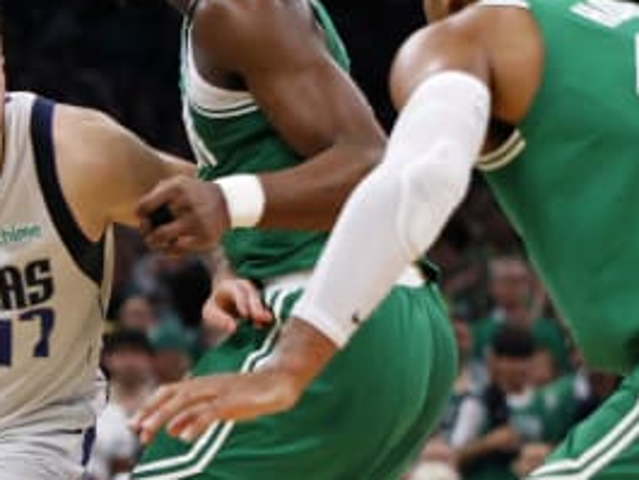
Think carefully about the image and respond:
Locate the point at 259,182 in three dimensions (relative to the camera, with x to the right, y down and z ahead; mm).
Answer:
(-120, -115, 5148)

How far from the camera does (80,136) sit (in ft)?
18.8

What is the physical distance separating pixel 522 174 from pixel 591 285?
0.24 m

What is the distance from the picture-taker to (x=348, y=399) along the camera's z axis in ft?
17.7

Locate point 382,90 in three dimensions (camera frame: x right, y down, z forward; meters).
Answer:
(0.38, -0.92, 15.98)

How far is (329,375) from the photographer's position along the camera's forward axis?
17.7 feet

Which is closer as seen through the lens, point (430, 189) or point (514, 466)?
point (430, 189)

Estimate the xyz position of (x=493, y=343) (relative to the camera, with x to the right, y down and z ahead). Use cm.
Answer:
(78, 47, 1179)

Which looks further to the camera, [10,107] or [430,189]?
[10,107]

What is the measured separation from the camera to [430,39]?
184 inches

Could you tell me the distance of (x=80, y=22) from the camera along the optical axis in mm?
17117

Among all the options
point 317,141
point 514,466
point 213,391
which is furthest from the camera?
point 514,466

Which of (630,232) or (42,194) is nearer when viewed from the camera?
(630,232)

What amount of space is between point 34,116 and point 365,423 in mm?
1047

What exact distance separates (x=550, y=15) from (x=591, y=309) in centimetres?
54

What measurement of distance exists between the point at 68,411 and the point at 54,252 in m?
0.39

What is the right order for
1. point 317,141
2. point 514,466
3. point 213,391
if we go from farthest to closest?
point 514,466 > point 317,141 > point 213,391

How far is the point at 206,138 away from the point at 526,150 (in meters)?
1.02

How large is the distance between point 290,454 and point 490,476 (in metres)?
6.01

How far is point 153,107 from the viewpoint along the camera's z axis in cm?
1597

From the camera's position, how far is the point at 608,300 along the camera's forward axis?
4.69 meters

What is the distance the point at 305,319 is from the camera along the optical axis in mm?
4573

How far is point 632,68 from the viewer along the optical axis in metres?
4.70
